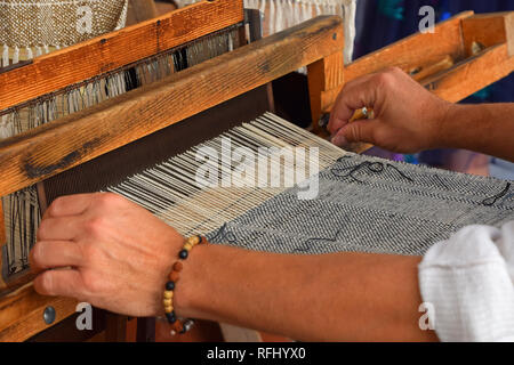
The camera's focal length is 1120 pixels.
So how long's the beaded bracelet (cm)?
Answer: 7.5cm
